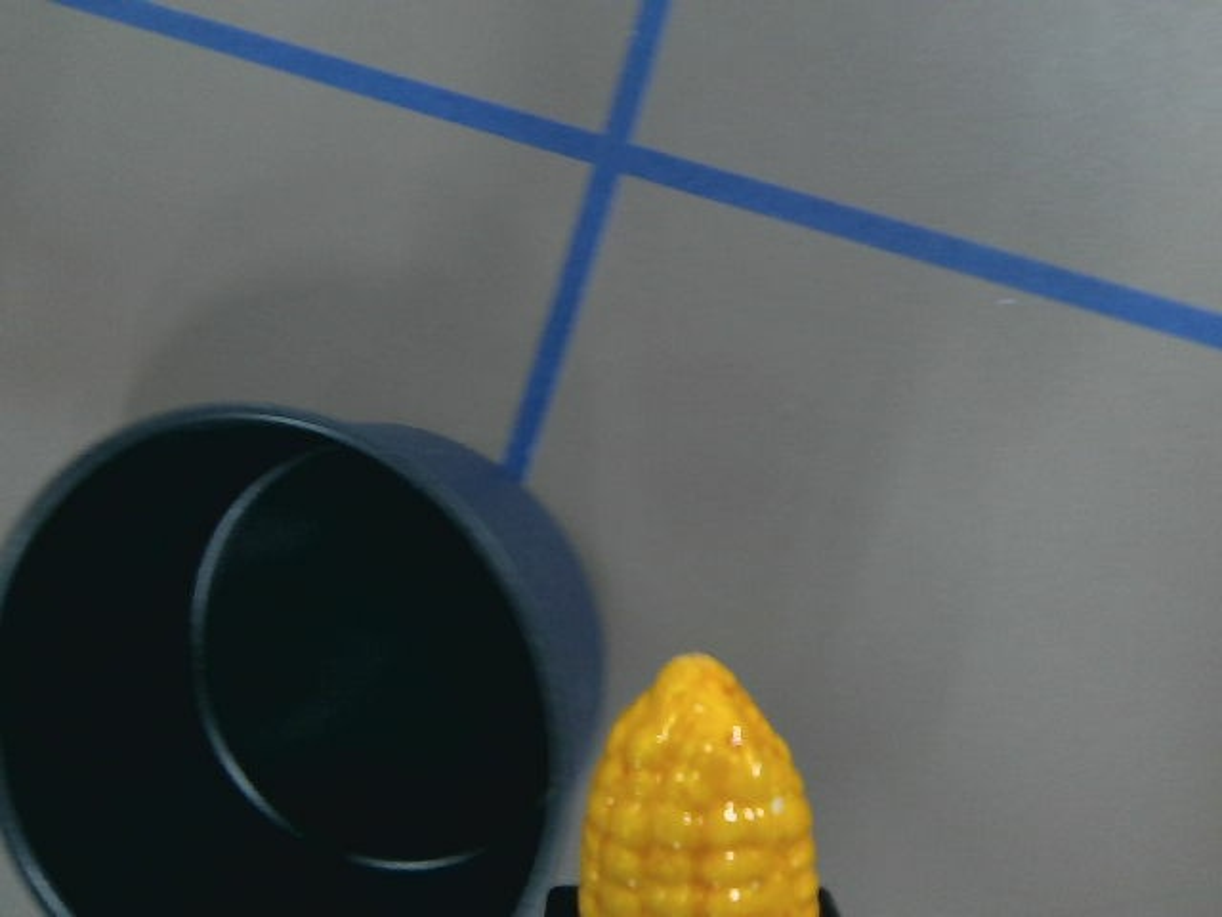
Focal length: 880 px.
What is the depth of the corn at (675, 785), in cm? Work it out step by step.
Real size ≈ 3.6 cm
Edges: (592, 785), (800, 785)
Size in pixels = 800 − 592 = 208 px
Distance from the camera = focal length × real size ÷ size in pixels = 880 × 3.6 ÷ 208 = 15.2 cm
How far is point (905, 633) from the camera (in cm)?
28.3
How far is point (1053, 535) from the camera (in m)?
0.273
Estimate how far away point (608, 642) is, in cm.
30.1
